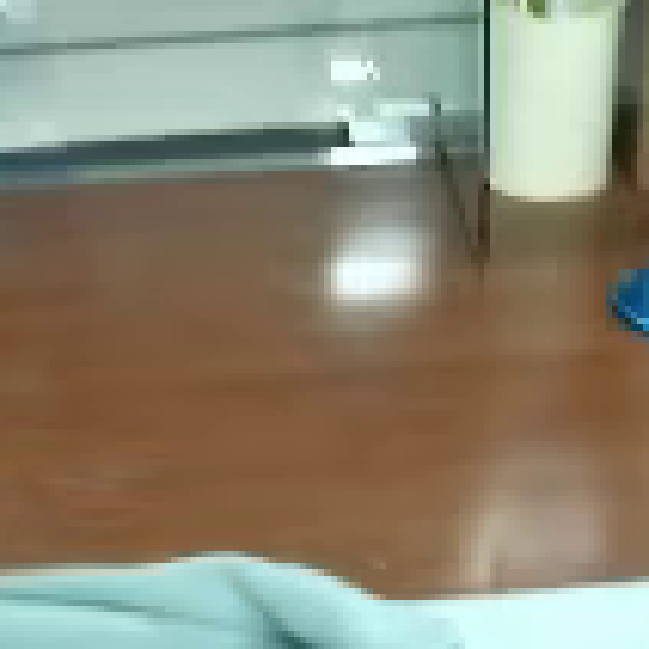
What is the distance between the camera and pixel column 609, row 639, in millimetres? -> I'd estimate 913 mm.
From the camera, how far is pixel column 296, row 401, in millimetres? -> Around 2351 mm.
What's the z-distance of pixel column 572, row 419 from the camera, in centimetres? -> 227.6 cm or so.
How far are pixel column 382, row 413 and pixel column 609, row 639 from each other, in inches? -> Straight line: 55.4 in.
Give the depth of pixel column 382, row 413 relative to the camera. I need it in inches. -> Around 91.1 in.
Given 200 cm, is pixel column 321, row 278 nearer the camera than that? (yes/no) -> No
